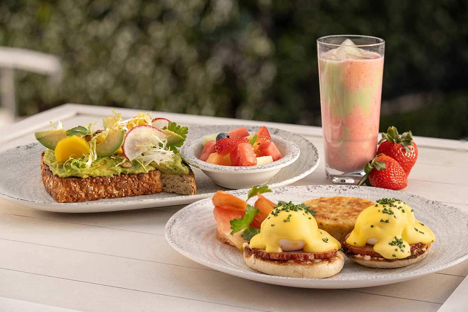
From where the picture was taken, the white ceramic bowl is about 89.5 cm away.
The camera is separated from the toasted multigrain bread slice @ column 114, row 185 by 89.8 cm.
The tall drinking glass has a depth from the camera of 95.0 cm.
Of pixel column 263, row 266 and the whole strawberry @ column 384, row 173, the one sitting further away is the whole strawberry @ column 384, row 173.
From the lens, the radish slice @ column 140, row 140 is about 91.0 cm away.
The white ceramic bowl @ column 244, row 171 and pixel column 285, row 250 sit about 17.0 cm from each other.
